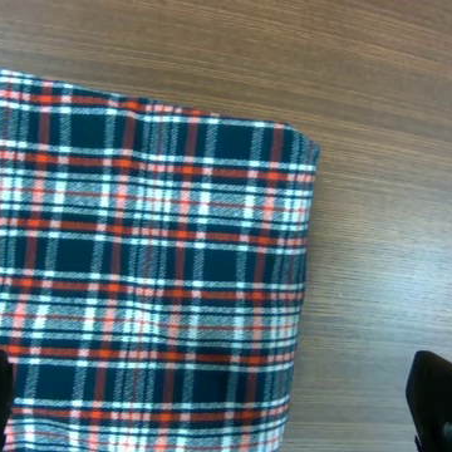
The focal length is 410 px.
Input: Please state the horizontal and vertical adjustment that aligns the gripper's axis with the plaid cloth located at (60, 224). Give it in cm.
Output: 9 cm to the left, then 3 cm down
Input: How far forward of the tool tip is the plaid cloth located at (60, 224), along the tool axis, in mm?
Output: approximately 138 mm
